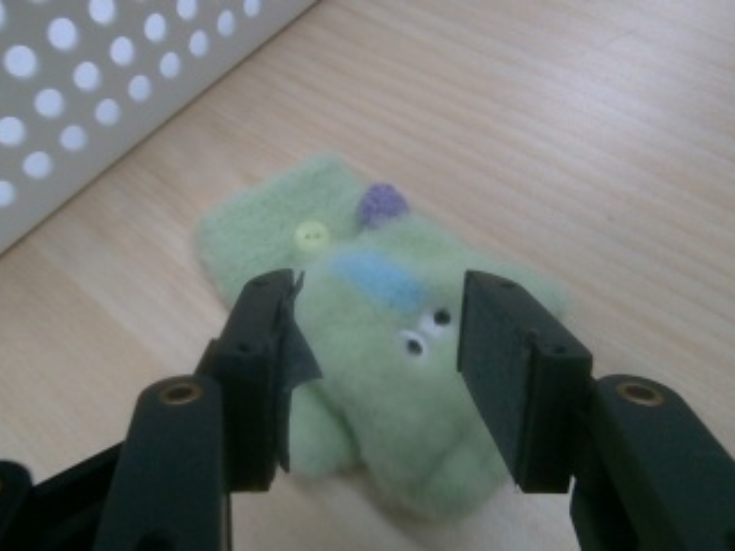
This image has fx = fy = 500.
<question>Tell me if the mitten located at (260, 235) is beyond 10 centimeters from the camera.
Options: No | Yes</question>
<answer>Yes</answer>
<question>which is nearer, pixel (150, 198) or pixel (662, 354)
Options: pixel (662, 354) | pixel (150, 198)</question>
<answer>pixel (662, 354)</answer>
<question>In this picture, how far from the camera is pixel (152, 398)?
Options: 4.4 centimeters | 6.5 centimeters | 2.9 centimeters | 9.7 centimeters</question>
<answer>6.5 centimeters</answer>
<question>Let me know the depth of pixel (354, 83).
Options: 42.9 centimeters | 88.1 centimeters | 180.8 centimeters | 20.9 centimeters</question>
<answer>20.9 centimeters</answer>
